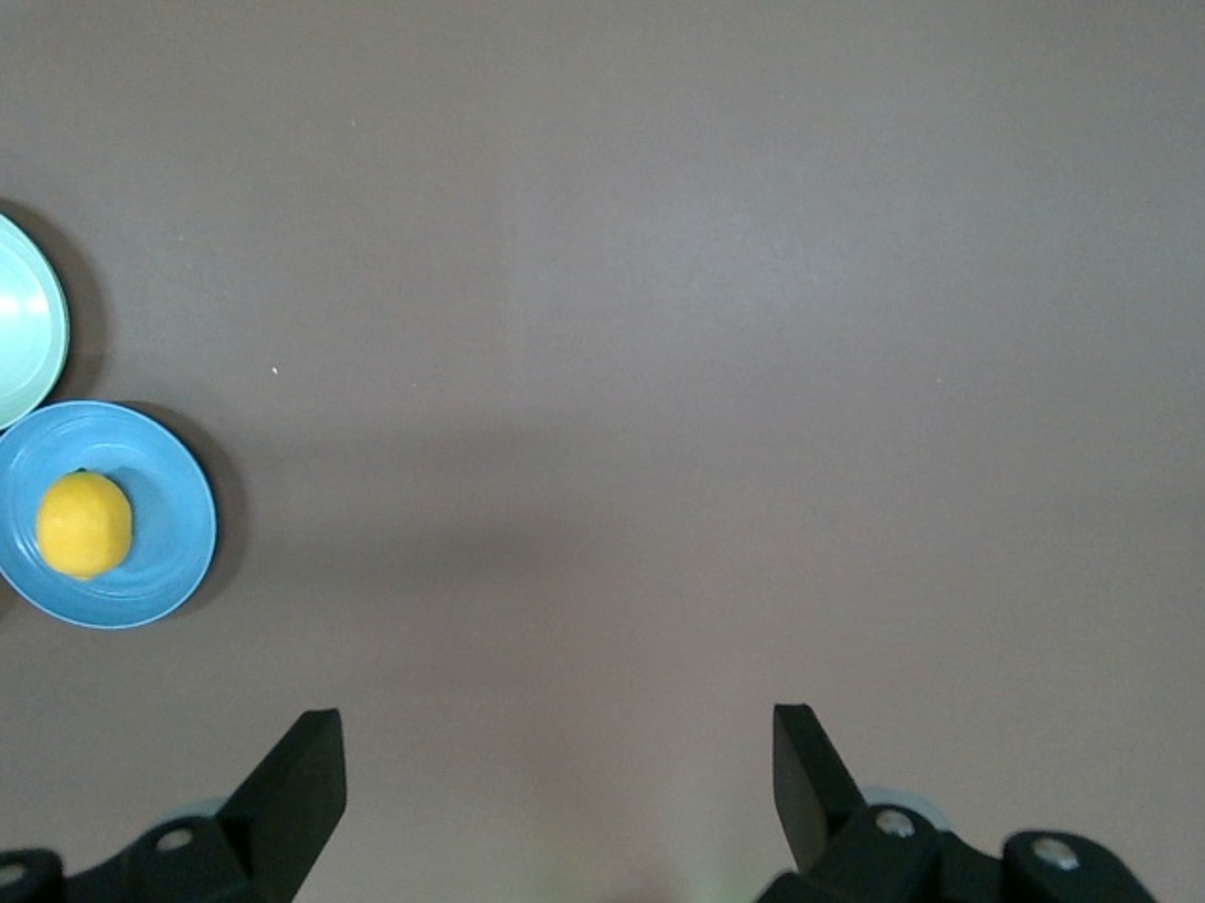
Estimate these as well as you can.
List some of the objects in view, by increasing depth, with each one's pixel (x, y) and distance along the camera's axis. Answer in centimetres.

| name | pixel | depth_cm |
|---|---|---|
| yellow lemon | [83, 529] | 57.4 |
| blue plate | [32, 305] | 58.5 |
| blue plate | [170, 495] | 62.1 |

